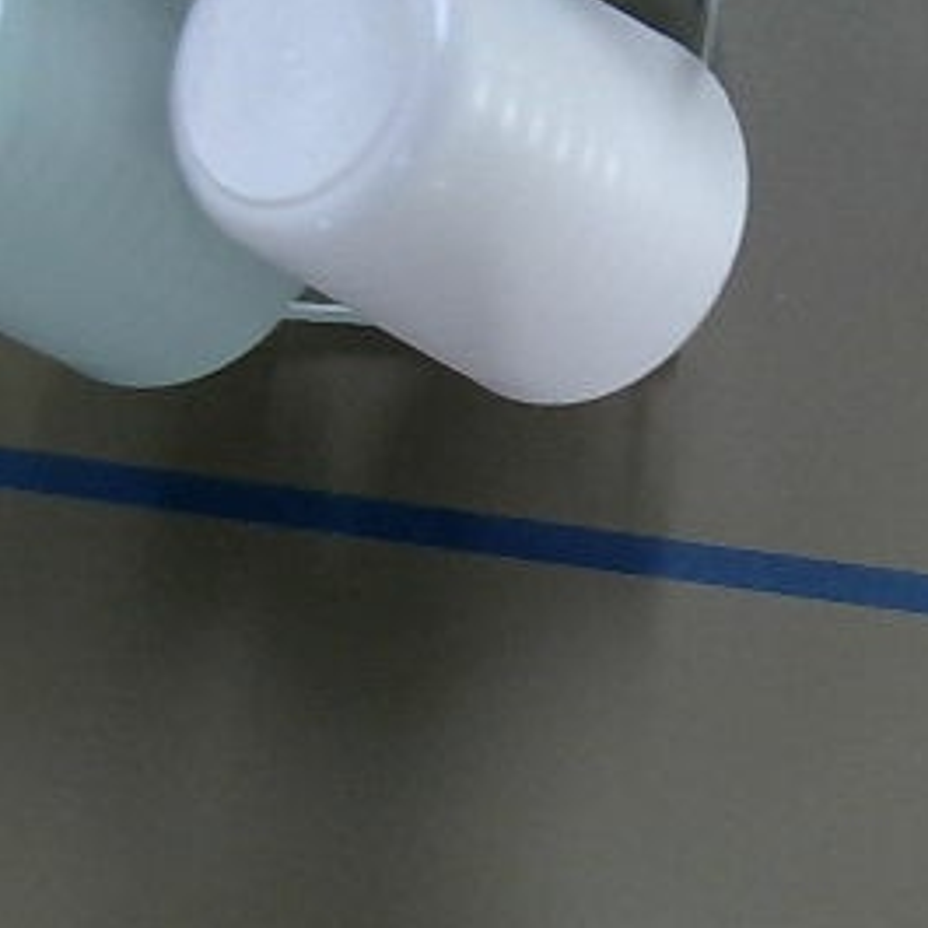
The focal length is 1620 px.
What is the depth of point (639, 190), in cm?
27.1
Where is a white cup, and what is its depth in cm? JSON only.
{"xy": [464, 152], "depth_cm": 24.2}
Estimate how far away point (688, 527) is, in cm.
39.8
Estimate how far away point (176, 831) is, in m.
0.390
